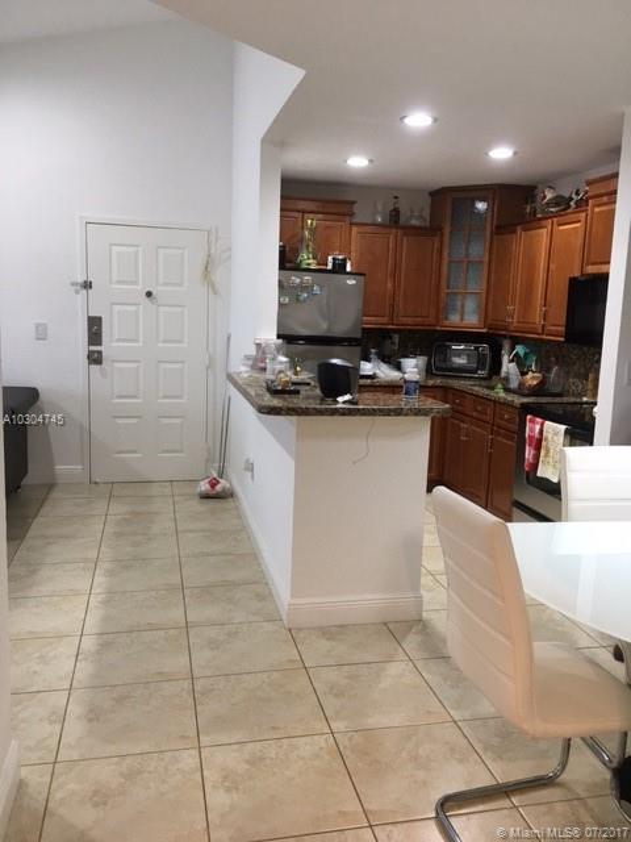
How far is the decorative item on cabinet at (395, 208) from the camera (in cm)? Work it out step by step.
Opposite edges: (394, 195), (394, 225)
Actual span ≈ 23.2 cm
Span in the image = 225 − 195 = 30 px
Focal length ≈ 700 px
Depth = focal length × actual span / span in the image = 700 × 23.2 / 30 = 541.3 cm
